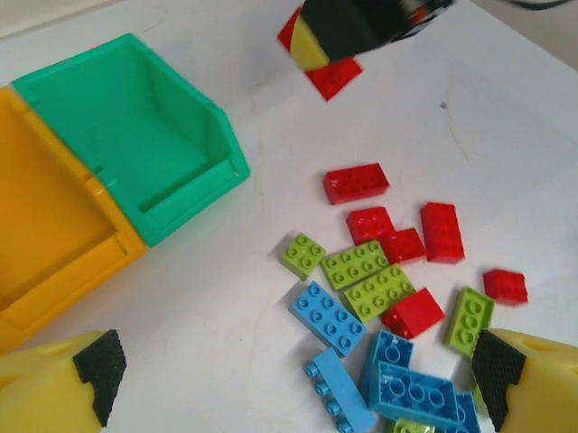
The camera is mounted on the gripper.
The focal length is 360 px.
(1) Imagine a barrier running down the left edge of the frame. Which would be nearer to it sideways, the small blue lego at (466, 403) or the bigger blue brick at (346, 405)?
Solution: the bigger blue brick
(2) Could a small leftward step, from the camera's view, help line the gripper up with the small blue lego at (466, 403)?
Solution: no
